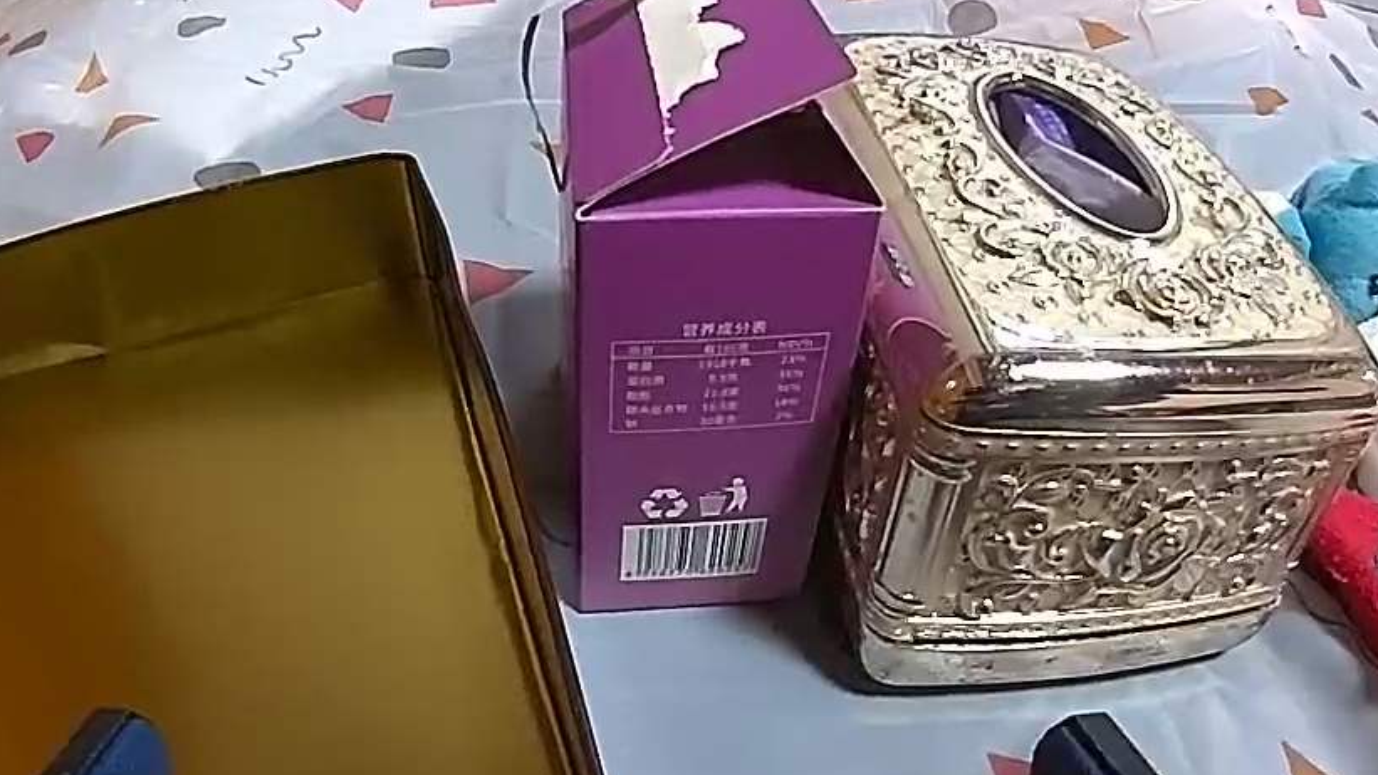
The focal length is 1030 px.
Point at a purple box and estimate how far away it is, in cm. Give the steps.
Pixel: (722, 220)
Endpoints: (567, 277), (869, 271)
Apparent size = sqrt((869 - 567)**2 + (277 - 271)**2) = 302 px
Physical size ~ 5.9 cm
Distance = focal length * physical size / apparent size = 1030 * 5.9 / 302 = 20.1 cm
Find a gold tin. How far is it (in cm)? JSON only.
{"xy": [1105, 431], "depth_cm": 18.3}
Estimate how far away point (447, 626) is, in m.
0.26
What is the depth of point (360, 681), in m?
0.24
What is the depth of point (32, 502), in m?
0.30
